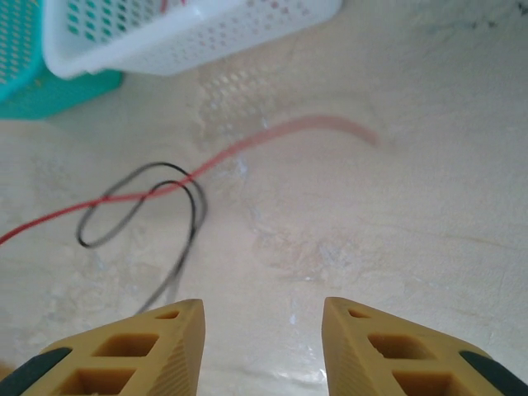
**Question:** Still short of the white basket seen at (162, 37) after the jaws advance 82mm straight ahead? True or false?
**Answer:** true

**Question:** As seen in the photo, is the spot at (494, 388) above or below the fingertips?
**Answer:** below

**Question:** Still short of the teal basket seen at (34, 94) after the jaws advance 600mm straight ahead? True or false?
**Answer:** false

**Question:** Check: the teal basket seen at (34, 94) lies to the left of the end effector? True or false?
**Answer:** true

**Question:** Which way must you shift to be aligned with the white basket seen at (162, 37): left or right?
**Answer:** left

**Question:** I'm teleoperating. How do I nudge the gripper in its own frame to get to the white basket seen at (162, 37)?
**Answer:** 65mm left, 70mm up, 155mm forward

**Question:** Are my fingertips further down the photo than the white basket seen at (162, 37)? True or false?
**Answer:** true

